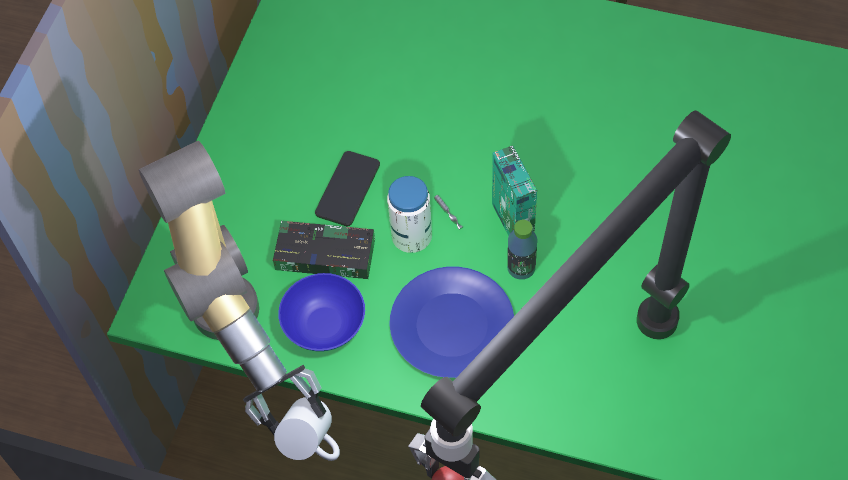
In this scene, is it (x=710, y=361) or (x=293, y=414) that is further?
(x=710, y=361)

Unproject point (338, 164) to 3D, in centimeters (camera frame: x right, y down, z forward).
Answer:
(-15.7, -13.8, 251.6)

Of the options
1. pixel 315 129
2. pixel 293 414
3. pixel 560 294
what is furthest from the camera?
pixel 315 129

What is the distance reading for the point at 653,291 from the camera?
2214 millimetres

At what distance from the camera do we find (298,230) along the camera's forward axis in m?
2.415

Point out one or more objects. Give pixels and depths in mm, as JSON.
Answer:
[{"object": "plate", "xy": [447, 319], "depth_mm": 2351}, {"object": "box", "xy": [324, 249], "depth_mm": 2394}]

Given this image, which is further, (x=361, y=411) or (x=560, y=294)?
(x=361, y=411)

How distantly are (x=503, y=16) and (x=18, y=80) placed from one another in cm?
102.2

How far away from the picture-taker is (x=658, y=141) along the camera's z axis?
2.525 meters

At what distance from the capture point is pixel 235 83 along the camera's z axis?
8.626ft

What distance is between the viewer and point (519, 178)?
2297mm

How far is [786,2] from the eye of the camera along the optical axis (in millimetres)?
3647

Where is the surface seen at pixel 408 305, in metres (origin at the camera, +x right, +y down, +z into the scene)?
(-0.027, 0.112, 2.359)

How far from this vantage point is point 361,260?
7.807 feet

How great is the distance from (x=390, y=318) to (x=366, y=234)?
164mm

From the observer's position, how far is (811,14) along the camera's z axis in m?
3.623

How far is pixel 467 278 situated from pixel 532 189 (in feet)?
0.677

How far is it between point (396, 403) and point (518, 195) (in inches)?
15.75
